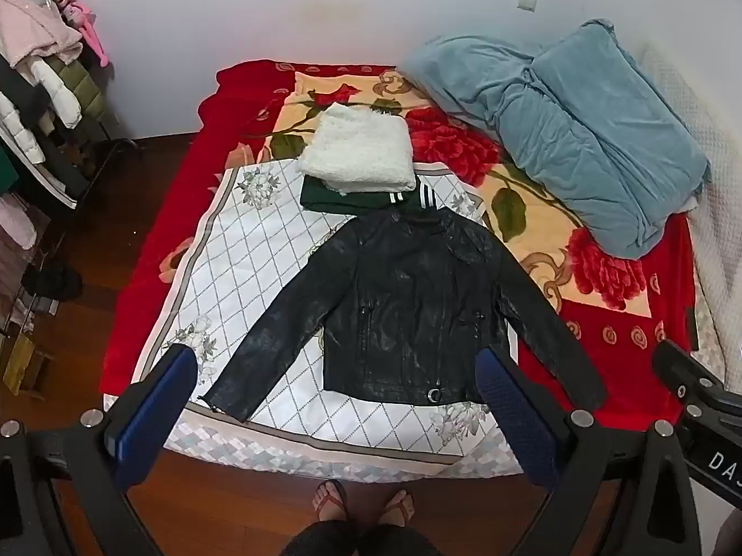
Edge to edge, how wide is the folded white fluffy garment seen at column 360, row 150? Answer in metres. Maybe 0.307 metres.
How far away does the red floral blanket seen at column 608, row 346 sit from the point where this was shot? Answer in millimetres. Approximately 708 millimetres.
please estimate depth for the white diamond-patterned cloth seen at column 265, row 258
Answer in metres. Roughly 0.898 metres.
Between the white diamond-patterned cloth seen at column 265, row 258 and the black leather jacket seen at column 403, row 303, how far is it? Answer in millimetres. Roughly 381 millimetres in a straight line.
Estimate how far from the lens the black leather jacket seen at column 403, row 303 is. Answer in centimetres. I'd say 80.8 centimetres.
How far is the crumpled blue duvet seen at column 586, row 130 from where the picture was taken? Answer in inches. The camera is 34.6 inches from the crumpled blue duvet seen at column 586, row 130.
